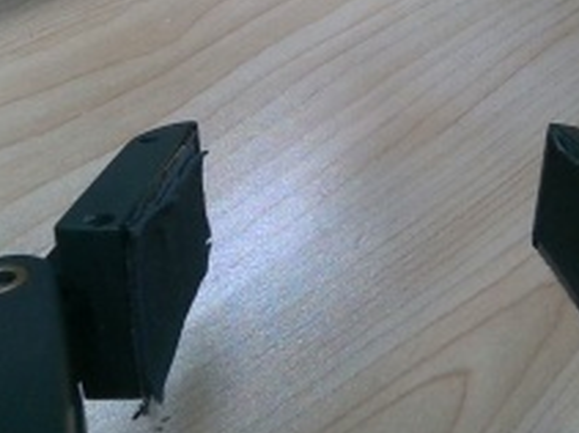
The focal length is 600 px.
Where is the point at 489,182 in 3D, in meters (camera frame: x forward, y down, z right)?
(0.168, -0.010, 0.058)

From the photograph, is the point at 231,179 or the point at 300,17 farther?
the point at 300,17

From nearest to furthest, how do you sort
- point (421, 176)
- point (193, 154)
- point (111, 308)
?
point (111, 308), point (193, 154), point (421, 176)

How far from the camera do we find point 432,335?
0.483 feet

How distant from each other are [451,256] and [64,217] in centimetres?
10.7

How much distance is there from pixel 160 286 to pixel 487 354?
93 mm

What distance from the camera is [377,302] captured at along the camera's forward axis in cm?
14.9

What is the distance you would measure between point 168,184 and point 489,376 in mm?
96

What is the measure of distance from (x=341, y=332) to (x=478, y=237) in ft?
0.15

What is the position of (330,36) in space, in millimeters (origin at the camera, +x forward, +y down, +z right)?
(184, -57, 13)

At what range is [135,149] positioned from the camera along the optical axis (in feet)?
0.32

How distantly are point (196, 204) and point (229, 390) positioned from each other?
0.174ft

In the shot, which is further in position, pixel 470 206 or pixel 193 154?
pixel 470 206

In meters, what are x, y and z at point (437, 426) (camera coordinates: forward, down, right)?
(0.138, 0.048, 0.034)

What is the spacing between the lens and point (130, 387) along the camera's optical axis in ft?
0.27

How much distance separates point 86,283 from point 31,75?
0.11 meters

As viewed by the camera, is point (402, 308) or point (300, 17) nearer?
point (402, 308)

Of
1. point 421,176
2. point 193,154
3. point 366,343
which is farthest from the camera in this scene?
point 421,176

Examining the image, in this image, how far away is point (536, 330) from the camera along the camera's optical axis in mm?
150

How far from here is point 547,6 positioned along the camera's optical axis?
20.1cm

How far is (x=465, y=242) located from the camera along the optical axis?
0.16 meters

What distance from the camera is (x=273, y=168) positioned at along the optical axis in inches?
6.38

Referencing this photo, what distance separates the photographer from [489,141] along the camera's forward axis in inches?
6.84
